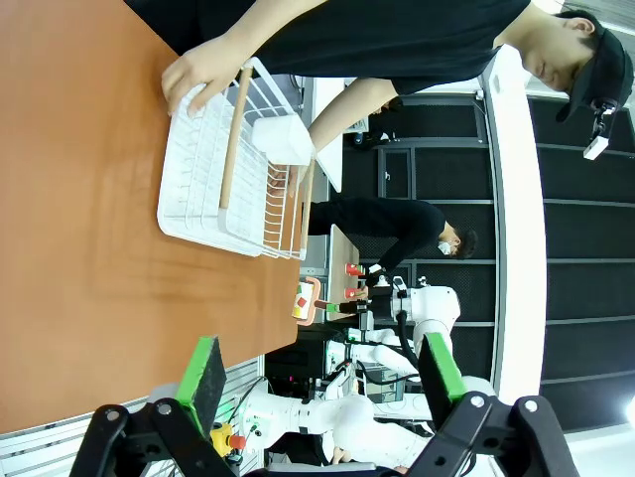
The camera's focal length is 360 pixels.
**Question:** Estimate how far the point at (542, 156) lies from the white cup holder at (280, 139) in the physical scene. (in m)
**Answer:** 3.89 m

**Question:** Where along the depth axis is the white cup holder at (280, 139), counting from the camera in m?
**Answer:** 0.86 m

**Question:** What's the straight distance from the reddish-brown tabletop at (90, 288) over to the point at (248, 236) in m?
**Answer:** 0.50 m

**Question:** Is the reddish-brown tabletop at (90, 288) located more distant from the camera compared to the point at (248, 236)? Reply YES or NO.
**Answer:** NO

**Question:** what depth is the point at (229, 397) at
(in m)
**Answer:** 0.95 m

